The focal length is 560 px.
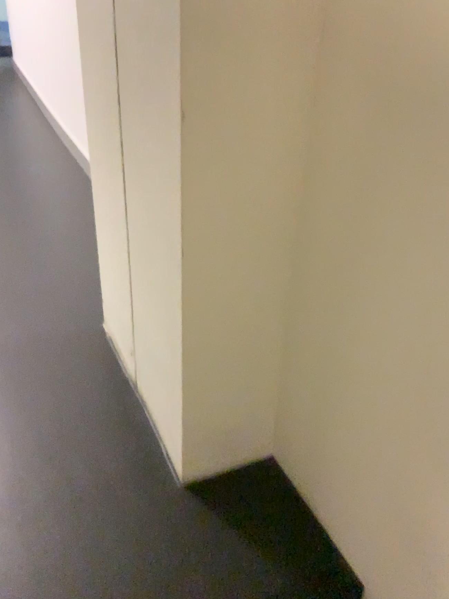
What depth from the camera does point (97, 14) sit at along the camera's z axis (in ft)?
3.05

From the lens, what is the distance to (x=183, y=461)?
0.97m

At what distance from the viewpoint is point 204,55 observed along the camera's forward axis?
2.14 ft

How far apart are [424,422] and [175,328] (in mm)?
395

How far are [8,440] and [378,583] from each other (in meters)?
0.72

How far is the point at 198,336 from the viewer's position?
844mm

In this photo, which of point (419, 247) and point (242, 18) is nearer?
point (419, 247)

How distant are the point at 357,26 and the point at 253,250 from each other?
1.06ft

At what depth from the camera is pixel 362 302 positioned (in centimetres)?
73

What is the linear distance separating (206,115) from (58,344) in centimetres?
87

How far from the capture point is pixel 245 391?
95 centimetres

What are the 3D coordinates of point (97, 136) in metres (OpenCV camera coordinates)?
(-0.23, -0.30, 1.03)

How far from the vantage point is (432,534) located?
26.7 inches

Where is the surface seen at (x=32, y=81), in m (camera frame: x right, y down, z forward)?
(-1.27, -1.44, 3.68)

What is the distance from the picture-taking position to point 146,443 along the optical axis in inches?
43.2

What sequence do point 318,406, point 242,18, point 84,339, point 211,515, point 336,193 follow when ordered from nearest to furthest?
point 242,18 < point 336,193 < point 318,406 < point 211,515 < point 84,339

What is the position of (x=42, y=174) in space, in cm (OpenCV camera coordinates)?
(-81, -55, 248)

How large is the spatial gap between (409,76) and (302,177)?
238 millimetres

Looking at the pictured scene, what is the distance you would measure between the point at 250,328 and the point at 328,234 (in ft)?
0.69

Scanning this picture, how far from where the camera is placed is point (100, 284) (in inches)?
59.6

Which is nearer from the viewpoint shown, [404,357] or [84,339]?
[404,357]

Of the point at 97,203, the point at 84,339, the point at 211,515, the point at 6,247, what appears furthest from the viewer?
the point at 6,247

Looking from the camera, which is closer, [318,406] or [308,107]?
[308,107]
